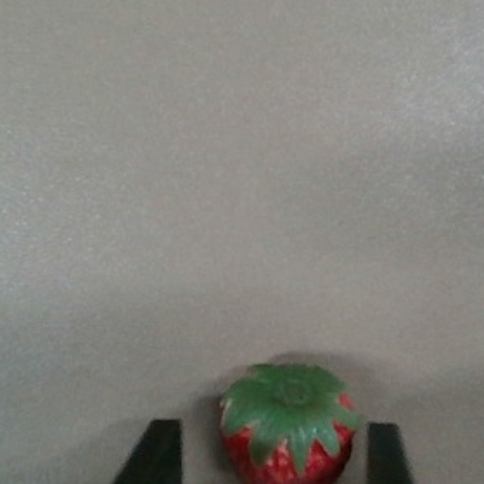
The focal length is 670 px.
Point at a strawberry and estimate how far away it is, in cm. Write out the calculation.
Position in the image: (287, 413)
Edge pixels: (223, 433), (353, 433)
Span in pixels = 353 − 223 = 130 px
Real span ≈ 2.9 cm
Distance = focal length × real span / span in pixels = 670 × 2.9 / 130 = 14.9 cm
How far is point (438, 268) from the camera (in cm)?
17.2
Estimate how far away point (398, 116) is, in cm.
17.1
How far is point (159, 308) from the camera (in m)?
0.169
